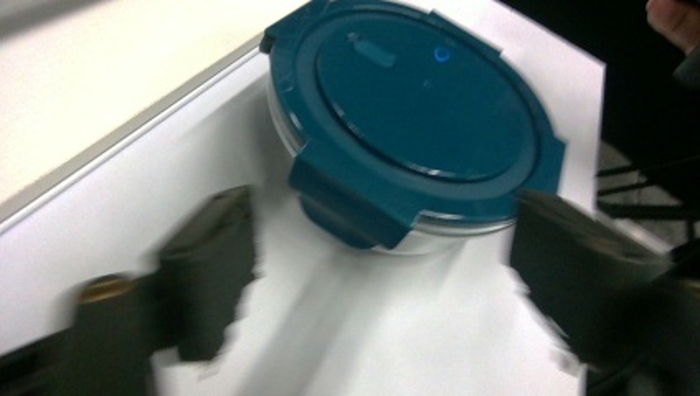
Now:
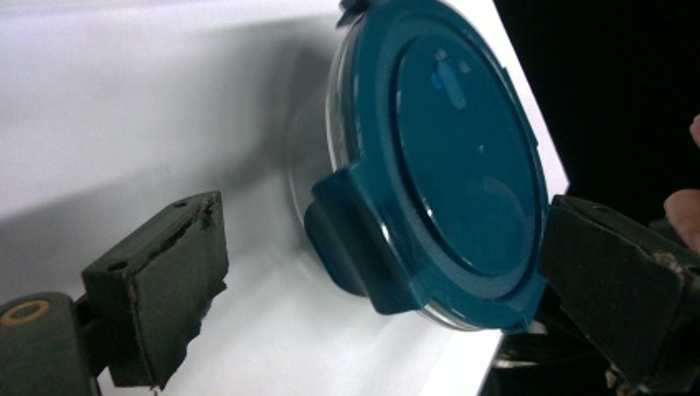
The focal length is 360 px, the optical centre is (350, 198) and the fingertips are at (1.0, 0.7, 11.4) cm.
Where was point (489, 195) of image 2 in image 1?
[454, 114]
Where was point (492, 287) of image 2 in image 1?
[505, 179]
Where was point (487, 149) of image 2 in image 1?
[434, 80]
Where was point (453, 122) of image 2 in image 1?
[387, 78]
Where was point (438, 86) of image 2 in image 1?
[360, 60]
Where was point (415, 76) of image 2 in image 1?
[333, 63]
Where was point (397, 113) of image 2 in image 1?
[327, 96]
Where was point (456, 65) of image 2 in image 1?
[373, 36]
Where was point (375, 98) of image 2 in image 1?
[301, 93]
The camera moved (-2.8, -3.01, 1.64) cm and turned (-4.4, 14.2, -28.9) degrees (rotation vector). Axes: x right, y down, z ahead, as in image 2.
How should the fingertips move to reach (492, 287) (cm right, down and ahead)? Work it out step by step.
Match in image 1: (505, 179)
Lens distortion: small
Without the rotation = (505, 179) rotated by (4.4, -14.2, 28.9) degrees = (408, 205)
Parallax in x = 408 - 492 = -84 px
Pixels from centre = 408 - 350 = 58 px
Depth = (focal length * move right - pixels from centre * move ahead) / parallax = (360 * (-2.8) - 58 * 1.64) / (-84) = (-1008 - 95.12) / (-84) = -1103.12 / (-84) = 13.1 cm
Right of the camera = (x - centre x) * depth / focal length = (492 - 350) * 13.1 / 360 = 5.2 cm
Down from the camera = (y - centre y) * depth / focal length = (287 - 198) * 13.1 / 360 = 3.2 cm
Offset = (right, down, depth) - fingertips = (5.2, 3.2, 13.1) - (1.0, 0.7, 11.4) = (4.2, 2.5, 1.7) cm
Would the fingertips close on that exact spot? no
